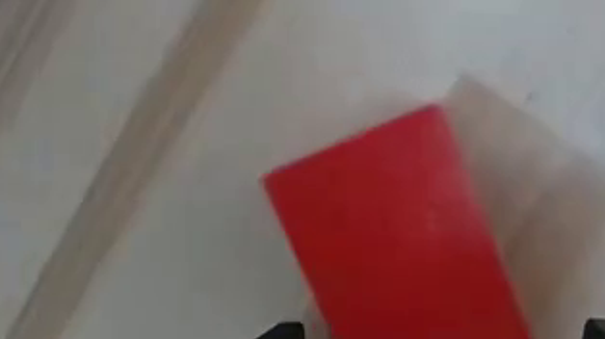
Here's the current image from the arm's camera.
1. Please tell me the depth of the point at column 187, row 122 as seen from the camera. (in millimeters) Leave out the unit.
108
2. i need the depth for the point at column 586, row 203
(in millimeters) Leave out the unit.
103
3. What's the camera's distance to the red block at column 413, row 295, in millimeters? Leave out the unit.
94
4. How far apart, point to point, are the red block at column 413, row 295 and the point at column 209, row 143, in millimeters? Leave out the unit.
42
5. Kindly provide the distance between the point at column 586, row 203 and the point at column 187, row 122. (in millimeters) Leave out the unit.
69
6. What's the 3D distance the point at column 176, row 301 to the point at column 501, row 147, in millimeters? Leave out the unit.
62
